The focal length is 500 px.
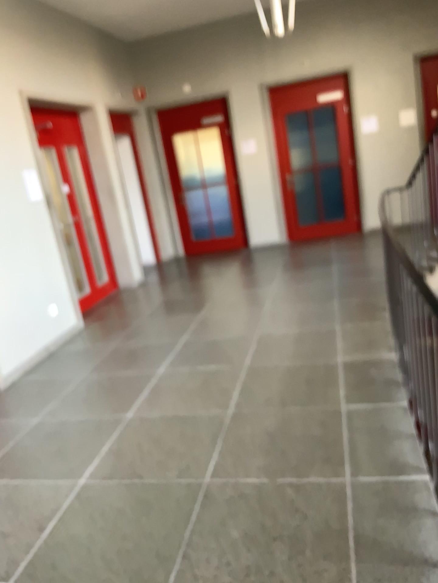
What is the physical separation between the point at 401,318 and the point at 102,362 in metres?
2.58

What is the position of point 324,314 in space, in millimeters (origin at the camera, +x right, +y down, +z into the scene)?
(946, 223, 4504)

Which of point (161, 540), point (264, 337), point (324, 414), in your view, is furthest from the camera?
point (264, 337)

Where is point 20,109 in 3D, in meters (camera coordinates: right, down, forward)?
(-1.91, -1.73, 4.75)

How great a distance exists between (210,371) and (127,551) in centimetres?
173

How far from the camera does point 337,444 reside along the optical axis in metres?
2.58

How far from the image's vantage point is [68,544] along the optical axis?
86.3 inches

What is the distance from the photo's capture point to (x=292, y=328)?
4.30 m

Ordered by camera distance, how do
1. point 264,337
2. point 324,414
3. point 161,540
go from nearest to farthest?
1. point 161,540
2. point 324,414
3. point 264,337

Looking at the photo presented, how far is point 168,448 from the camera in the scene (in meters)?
2.80

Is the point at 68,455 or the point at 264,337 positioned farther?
the point at 264,337

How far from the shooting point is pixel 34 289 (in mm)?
4742

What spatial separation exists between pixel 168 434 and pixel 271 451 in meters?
0.66

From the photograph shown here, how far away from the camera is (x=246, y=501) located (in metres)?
2.28

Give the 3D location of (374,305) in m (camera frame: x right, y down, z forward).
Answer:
(1.42, 0.14, 4.55)

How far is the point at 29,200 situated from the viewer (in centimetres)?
482

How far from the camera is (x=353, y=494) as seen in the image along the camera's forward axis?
2207mm

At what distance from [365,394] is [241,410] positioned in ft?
2.50

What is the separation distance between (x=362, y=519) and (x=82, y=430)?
183cm

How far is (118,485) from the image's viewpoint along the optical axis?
2.54m

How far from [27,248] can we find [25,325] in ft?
2.46

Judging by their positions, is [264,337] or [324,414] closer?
[324,414]

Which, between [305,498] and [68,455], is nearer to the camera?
[305,498]
